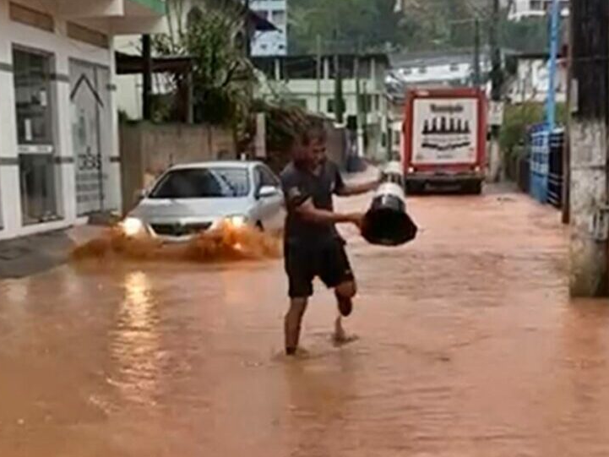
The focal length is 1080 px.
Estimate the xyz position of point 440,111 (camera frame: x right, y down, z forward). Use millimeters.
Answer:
(4137, -3571, 32848)

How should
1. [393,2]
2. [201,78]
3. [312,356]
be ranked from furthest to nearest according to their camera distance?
1. [393,2]
2. [201,78]
3. [312,356]

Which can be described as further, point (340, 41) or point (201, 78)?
point (340, 41)

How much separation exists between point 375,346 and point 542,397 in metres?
2.12

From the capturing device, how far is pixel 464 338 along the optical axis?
9038mm

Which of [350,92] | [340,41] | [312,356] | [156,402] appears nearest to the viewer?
[156,402]

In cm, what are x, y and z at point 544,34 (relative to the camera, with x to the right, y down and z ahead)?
(1047, -848, 4714)

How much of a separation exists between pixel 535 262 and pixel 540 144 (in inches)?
589

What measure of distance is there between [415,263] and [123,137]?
9.25 metres

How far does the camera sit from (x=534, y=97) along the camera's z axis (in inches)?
1833

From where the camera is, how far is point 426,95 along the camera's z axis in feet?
108

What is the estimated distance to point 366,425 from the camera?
20.5 feet

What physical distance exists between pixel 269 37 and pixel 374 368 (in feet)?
161

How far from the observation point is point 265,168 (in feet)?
57.4

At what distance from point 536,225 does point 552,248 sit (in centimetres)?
472

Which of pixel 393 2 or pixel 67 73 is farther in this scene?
pixel 393 2

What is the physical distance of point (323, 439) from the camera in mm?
5977

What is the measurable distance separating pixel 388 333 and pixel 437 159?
23.9 m

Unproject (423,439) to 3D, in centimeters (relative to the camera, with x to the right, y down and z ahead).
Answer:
(66, 117, 594)

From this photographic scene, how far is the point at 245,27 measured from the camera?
3755 centimetres

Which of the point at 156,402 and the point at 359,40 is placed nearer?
the point at 156,402

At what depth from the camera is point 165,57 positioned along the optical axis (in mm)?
25503

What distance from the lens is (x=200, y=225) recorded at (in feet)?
48.3
